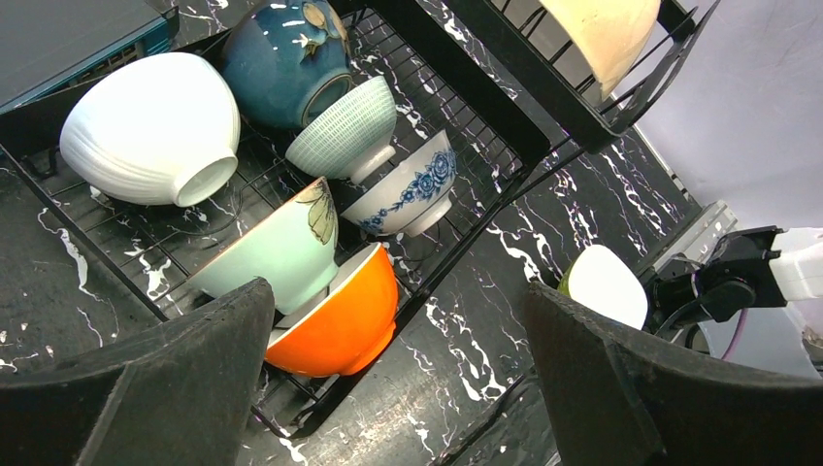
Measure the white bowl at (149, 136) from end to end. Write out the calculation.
Physical size ≈ 9.6 cm
Edges: (146, 204), (154, 56)
Apparent size = √((154 − 146)² + (204 − 56)²) = 148 px
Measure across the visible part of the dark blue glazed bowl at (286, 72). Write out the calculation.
Physical size ≈ 9.9 cm
Edges: (222, 64), (349, 64)
Apparent size = 349 − 222 = 127 px
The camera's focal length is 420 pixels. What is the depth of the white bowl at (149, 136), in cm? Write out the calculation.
Distance from the camera = focal length × physical size / apparent size = 420 × 9.6 / 148 = 27.2 cm
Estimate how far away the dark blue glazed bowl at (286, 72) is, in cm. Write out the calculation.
Distance from the camera = focal length × physical size / apparent size = 420 × 9.9 / 127 = 32.7 cm
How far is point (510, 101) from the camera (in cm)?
48.1
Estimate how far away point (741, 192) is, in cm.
68.8
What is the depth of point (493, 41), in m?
0.218
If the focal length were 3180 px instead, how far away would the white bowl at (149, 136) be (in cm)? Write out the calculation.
Distance from the camera = focal length × physical size / apparent size = 3180 × 9.6 / 148 = 206.3 cm
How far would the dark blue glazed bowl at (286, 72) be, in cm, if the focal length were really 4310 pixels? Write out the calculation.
Distance from the camera = focal length × physical size / apparent size = 4310 × 9.9 / 127 = 336.0 cm
